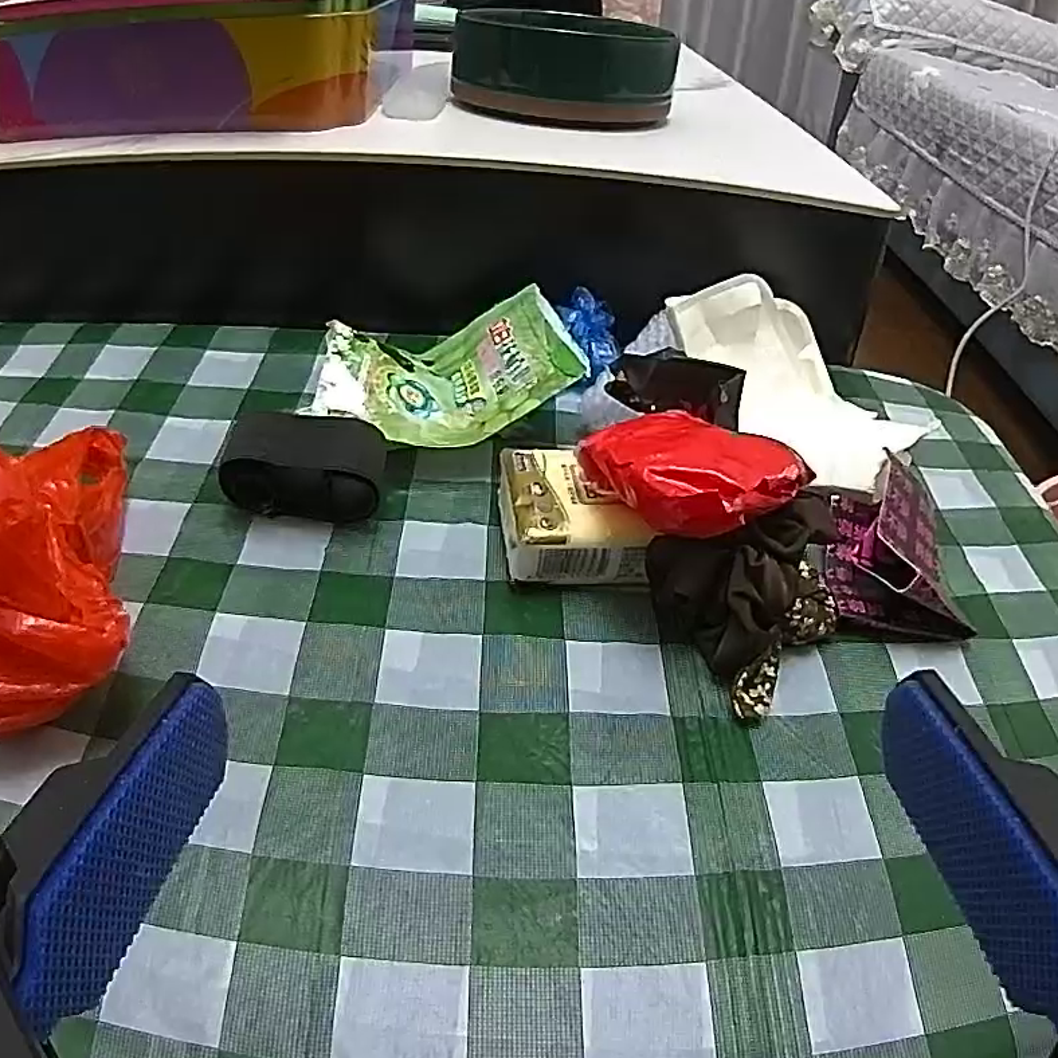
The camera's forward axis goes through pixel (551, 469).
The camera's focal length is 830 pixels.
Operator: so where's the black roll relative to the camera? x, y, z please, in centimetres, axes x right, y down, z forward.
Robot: (-9.5, 1.3, 29.3)
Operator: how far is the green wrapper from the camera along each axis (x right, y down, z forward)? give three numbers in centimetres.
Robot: (-4.3, -3.4, 38.2)
